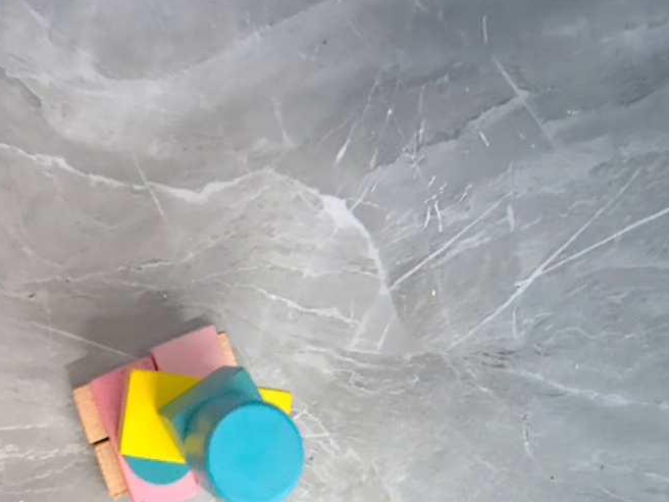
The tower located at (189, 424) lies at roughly 22.9 centimeters from the camera.
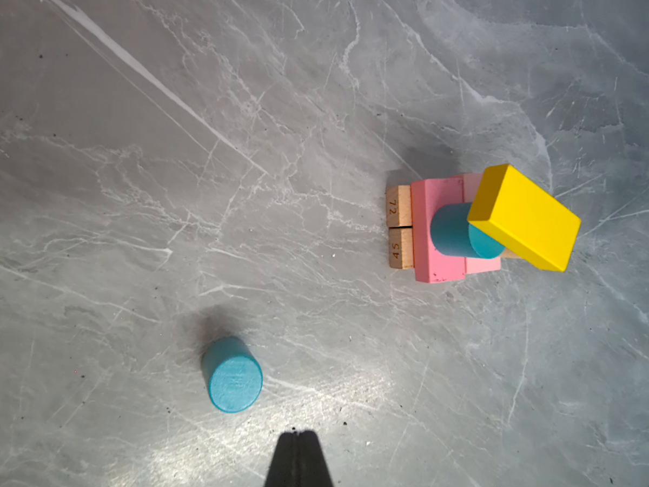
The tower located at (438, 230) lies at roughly 22.3 centimeters from the camera.
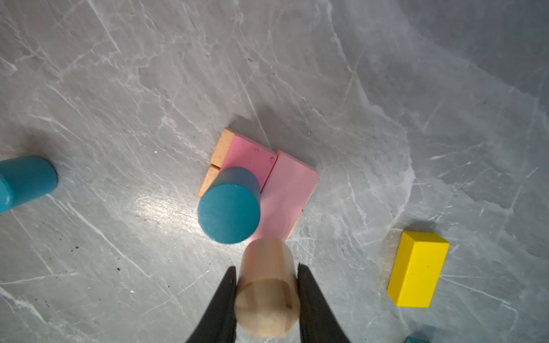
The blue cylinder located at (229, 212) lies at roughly 9.1 centimeters from the camera.
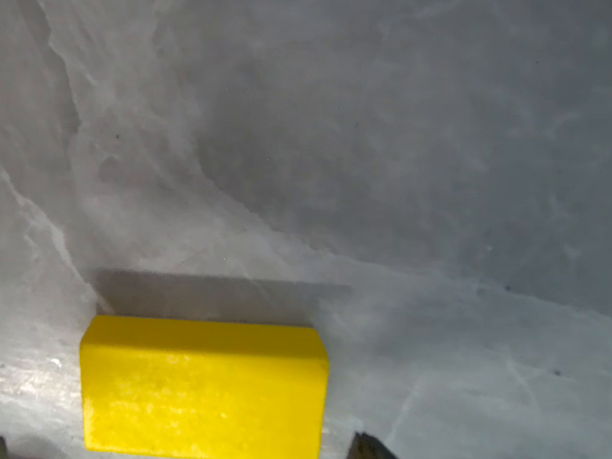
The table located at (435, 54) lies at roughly 10.5 centimeters from the camera.
